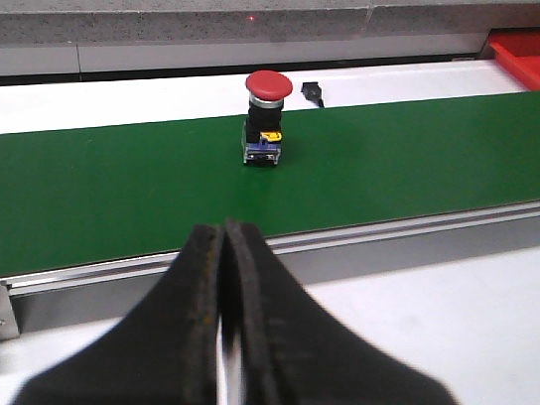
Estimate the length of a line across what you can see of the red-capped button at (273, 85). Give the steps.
True size ≈ 3.6 cm
Edge pixels: (246, 85), (292, 85)
Size in pixels = 292 − 246 = 46 px
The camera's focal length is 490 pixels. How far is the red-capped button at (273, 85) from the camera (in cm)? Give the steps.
Distance from the camera = focal length × true size ÷ size in pixels = 490 × 3.6 ÷ 46 = 38.3 cm
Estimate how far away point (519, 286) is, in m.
0.43
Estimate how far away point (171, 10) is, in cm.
57.2
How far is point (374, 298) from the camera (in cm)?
41.0
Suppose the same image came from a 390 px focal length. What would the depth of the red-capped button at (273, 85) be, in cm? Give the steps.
Distance from the camera = focal length × true size ÷ size in pixels = 390 × 3.6 ÷ 46 = 30.5 cm
